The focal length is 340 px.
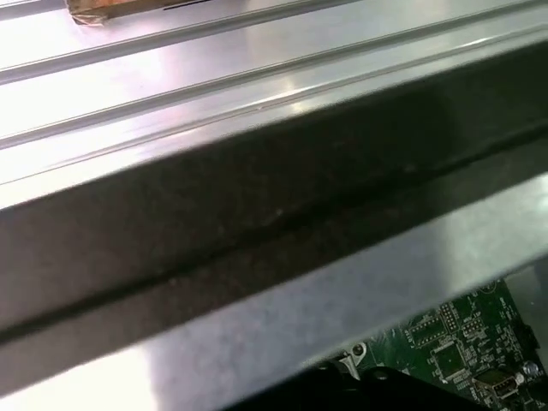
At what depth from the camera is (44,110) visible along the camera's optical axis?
195 mm

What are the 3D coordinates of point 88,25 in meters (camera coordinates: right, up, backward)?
(-0.112, 0.113, -0.206)

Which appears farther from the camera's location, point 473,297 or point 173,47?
point 173,47

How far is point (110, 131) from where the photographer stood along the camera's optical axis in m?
0.198

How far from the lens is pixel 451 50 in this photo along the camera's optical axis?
24.2 centimetres

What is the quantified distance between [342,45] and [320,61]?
0.020m

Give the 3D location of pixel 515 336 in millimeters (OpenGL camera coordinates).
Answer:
(135, -71, -187)

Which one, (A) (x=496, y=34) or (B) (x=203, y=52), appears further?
(A) (x=496, y=34)

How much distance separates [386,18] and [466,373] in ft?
0.761

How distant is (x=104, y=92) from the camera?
20.1 centimetres

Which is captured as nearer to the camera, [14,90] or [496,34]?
[14,90]

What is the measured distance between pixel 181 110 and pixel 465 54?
0.675 feet

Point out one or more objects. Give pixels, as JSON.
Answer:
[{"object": "case wall", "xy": [258, 223]}]

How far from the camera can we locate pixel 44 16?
20.4cm

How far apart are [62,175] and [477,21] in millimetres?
302

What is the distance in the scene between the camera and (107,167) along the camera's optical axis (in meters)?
0.195

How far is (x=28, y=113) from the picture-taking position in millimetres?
193

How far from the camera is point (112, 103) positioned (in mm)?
201
